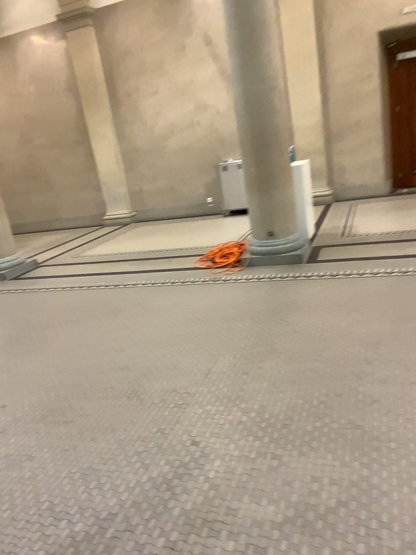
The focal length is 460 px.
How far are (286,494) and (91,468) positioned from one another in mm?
975

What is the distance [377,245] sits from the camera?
15.9 feet

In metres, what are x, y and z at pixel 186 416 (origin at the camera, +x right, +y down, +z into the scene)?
(-0.12, 0.82, 2.61)

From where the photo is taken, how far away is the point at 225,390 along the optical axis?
2820 mm

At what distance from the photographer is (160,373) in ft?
10.4

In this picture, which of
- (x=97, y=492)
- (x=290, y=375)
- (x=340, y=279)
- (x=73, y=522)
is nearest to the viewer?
(x=73, y=522)

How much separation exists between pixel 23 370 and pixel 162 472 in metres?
1.81

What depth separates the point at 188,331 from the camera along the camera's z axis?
380 cm

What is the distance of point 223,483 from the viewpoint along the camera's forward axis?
205 centimetres

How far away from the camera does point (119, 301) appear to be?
482 centimetres

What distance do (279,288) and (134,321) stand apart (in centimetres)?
141

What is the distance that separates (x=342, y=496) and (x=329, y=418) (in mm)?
524

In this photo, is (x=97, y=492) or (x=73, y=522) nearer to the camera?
(x=73, y=522)

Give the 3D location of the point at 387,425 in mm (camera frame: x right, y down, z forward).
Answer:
(887, 753, 2260)

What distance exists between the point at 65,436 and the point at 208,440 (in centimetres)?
84

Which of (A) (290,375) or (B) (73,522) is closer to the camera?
(B) (73,522)

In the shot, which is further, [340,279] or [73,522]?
[340,279]

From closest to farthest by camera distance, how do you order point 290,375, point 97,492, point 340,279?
point 97,492
point 290,375
point 340,279

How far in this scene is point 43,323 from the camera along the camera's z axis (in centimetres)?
450

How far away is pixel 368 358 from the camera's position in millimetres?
2918

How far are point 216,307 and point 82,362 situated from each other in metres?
1.30

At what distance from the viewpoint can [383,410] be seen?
2379mm

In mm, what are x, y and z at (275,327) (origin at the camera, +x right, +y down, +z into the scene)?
(532, 436, 3594)
